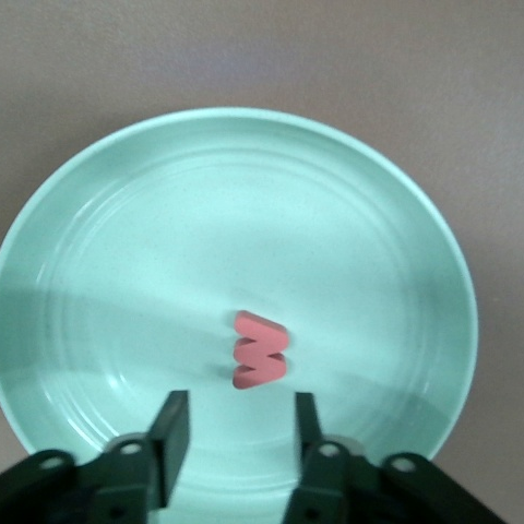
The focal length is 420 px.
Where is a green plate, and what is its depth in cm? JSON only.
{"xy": [117, 241], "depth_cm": 17.4}
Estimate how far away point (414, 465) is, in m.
0.11
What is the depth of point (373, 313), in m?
0.19
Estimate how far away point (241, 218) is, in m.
0.17
